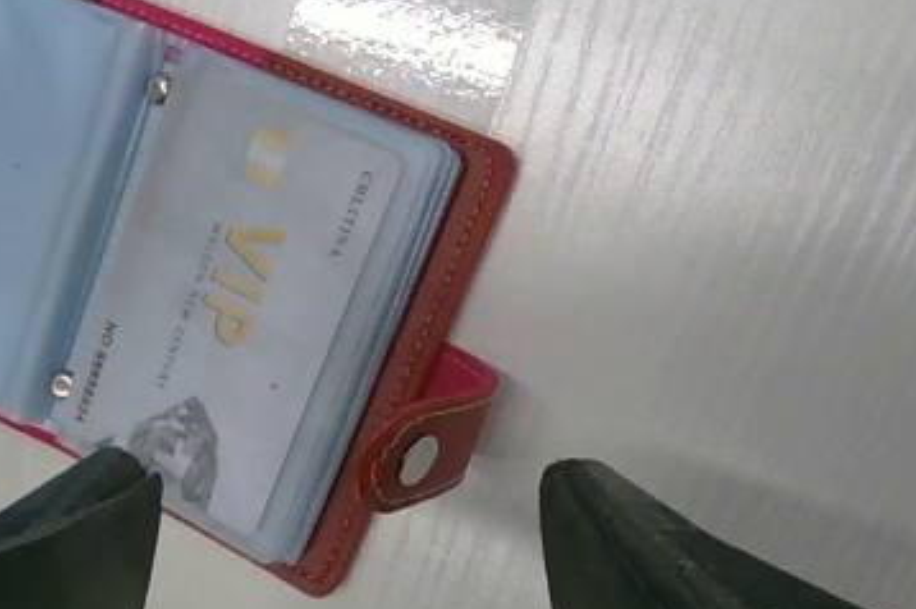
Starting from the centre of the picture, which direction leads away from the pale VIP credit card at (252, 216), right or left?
Right

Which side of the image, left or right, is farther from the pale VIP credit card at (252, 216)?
Right

